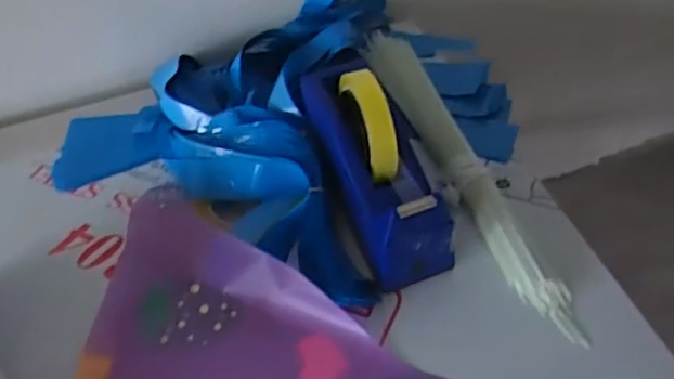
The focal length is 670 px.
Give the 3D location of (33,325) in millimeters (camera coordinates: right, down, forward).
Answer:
(-266, 119, 584)

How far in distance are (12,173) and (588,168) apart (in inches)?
42.34

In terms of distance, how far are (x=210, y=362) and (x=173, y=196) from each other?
6.68 inches

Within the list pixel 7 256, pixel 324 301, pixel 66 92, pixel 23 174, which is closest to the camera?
pixel 324 301

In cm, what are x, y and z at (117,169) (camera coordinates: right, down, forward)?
(-23.3, -2.1, 70.7)

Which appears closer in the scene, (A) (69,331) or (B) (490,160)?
(A) (69,331)

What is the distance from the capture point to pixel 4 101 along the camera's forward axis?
892 millimetres

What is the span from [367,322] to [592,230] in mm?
665

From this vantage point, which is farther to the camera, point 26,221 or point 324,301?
point 26,221

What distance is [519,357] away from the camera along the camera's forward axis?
63.3cm

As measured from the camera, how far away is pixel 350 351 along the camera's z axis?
21.38 inches

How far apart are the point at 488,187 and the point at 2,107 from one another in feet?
2.14

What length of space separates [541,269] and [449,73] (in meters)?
0.29

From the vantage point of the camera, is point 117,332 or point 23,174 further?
point 23,174

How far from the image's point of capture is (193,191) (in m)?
0.66

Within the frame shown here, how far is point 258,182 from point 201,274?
10.3 centimetres

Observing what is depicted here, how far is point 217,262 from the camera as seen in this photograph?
0.60 meters

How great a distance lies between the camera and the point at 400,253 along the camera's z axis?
551 millimetres

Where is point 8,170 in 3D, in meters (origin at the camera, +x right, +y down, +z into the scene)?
(-0.346, -0.020, 0.703)

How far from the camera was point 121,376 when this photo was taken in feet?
1.80

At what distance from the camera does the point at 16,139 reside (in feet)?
2.44

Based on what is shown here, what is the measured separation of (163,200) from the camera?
0.63m

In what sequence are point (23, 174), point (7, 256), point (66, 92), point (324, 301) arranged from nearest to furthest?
point (324, 301)
point (7, 256)
point (23, 174)
point (66, 92)
